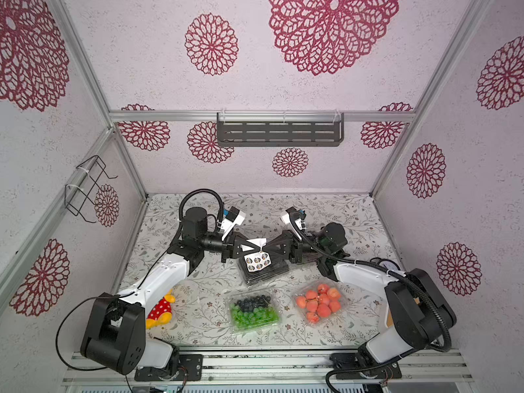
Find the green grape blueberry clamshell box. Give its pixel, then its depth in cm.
(251, 311), 82.4 cm
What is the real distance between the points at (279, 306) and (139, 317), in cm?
56.5
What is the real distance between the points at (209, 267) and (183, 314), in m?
0.20
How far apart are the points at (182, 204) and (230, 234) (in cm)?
15.9
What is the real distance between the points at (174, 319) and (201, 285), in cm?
14.7
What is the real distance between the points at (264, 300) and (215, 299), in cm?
18.4
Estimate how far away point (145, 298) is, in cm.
46.8
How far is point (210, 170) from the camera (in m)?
1.17
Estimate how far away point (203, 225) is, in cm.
64.8
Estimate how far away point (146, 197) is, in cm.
125.7
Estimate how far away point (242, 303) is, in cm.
85.1
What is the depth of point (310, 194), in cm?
124.9
